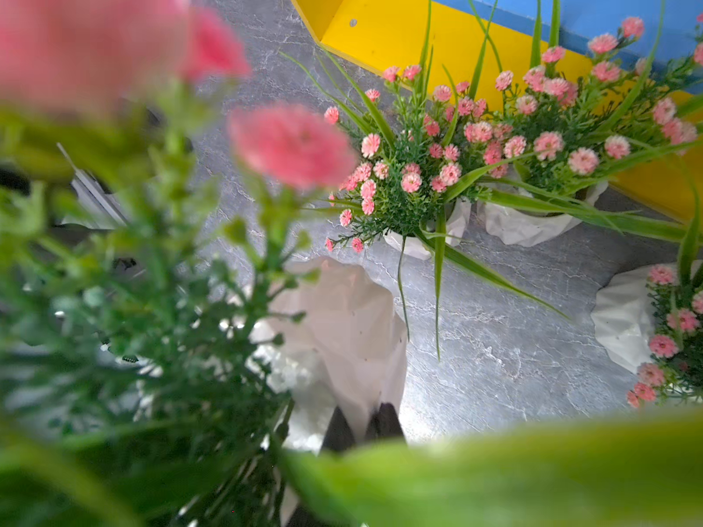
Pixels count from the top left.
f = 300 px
<question>For this image, is the point at (477, 431) less than 54 cm away from the camera? Answer yes or no.</question>
<answer>Yes.</answer>
<question>Compute the depth of the point at (594, 384) in camera coordinates.</question>
<answer>Roughly 26.2 cm from the viewpoint.</answer>
<question>Is the point at (385, 131) less than 28 cm away from where the picture was taken? Answer yes or no.</question>
<answer>Yes.</answer>
<question>Where along the depth axis is the point at (244, 208), counting from the camera?</question>
<answer>It's roughly 40.9 cm from the lens.</answer>
<question>What distance separates the point at (558, 228) from the camera?</question>
<answer>Maybe 22.5 cm.</answer>
